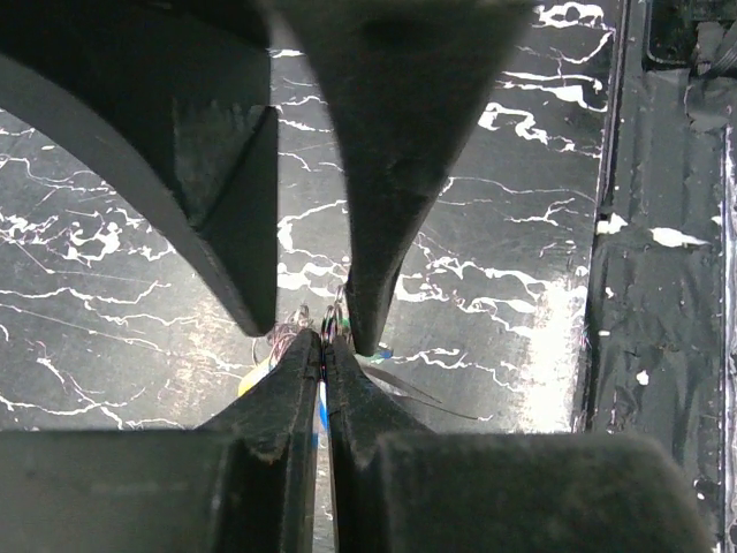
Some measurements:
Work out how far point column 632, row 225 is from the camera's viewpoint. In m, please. 0.318 m
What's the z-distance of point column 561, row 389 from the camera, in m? 0.280 m
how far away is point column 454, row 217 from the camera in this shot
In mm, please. 327 mm
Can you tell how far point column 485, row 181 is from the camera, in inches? 13.2 in
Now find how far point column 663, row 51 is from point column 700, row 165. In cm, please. 9.2 cm
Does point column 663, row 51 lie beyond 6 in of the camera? yes
